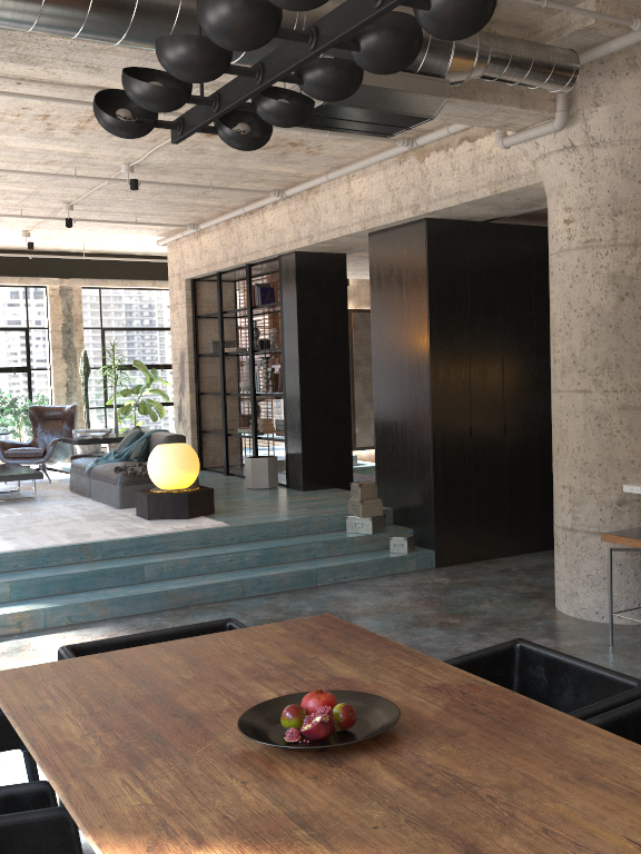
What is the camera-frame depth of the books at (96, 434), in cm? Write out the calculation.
Opposite edges: (72, 434), (112, 431)
Actual size parallel to the image plane ≈ 46.7 cm
Size in pixels = √((112 - 72)² + (434 - 431)²) = 40 px
Focal length ≈ 990 px
Depth = focal length × actual size / size in pixels = 990 × 46.7 / 40 = 1155.8 cm
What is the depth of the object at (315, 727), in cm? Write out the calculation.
Opposite edges: (299, 728), (335, 728)
Actual size parallel to the image plane ≈ 9.3 cm
Size in pixels = 335 - 299 = 36 px
Depth = focal length × actual size / size in pixels = 990 × 9.3 / 36 = 255.8 cm
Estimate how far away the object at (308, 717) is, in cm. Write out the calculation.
Opposite edges: (280, 715), (332, 715)
Actual size parallel to the image plane ≈ 13.9 cm
Size in pixels = 332 - 280 = 52 px
Depth = focal length × actual size / size in pixels = 990 × 13.9 / 52 = 264.6 cm
